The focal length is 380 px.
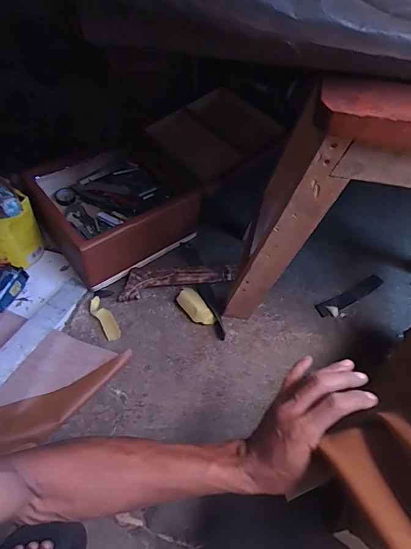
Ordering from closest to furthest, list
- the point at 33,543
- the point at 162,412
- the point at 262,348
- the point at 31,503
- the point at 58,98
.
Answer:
the point at 31,503, the point at 33,543, the point at 162,412, the point at 262,348, the point at 58,98

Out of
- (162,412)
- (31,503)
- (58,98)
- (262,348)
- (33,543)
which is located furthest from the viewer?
(58,98)

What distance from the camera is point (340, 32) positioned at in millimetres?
364

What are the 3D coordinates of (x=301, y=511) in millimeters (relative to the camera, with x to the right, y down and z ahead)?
(145, 357, 579)

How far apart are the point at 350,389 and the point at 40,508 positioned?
33.1 centimetres

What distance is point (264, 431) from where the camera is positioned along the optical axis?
1.359ft

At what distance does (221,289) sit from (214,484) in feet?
1.544

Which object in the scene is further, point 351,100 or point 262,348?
point 262,348

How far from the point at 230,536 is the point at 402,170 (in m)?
0.552

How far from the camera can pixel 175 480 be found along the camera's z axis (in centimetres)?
39.6

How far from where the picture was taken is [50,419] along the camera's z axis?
64.8 centimetres

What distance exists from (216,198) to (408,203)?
0.454 metres

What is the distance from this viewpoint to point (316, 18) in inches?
13.66

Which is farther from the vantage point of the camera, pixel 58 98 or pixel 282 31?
pixel 58 98

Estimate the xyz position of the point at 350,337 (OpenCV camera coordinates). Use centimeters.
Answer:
(28.9, 12.6, 76.5)

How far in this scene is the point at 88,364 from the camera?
71.7cm

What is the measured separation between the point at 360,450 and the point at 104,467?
25.2 centimetres

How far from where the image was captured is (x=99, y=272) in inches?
30.28

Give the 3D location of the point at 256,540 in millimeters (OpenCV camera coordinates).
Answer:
(75, 390, 563)

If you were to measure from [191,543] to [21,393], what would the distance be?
0.369m

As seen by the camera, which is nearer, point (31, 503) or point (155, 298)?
point (31, 503)

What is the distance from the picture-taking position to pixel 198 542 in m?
0.562

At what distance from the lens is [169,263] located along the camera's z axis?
86.9cm
